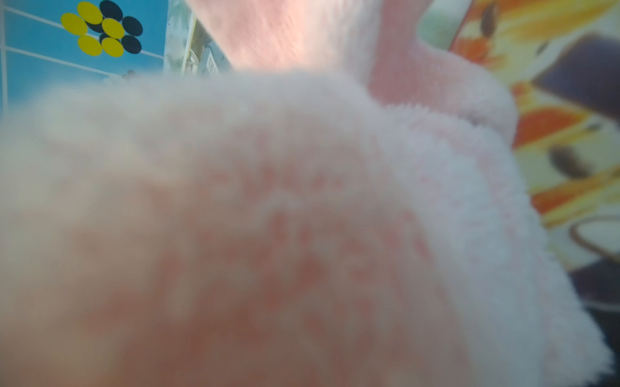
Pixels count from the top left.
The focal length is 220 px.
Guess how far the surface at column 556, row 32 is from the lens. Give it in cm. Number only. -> 6.5
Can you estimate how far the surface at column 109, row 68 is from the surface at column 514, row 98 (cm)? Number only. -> 69.0
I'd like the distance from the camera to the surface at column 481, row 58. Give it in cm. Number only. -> 7.8
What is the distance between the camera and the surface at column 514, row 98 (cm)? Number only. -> 7.2
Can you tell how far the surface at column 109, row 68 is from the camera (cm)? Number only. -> 46.9
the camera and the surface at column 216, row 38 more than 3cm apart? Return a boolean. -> True
